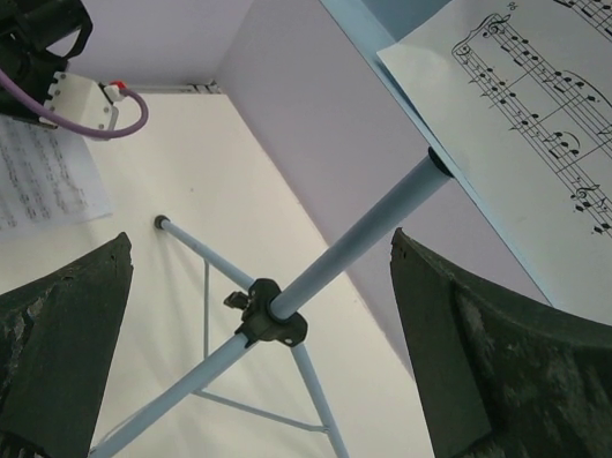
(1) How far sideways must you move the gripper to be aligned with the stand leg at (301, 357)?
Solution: Right 2.8 cm.
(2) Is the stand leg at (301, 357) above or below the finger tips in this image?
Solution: Below.
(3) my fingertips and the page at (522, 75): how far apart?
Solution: Approx. 12.0 cm.
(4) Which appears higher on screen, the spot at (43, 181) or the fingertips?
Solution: The spot at (43, 181).
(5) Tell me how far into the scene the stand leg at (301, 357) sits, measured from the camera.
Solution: Approx. 40.0 cm.
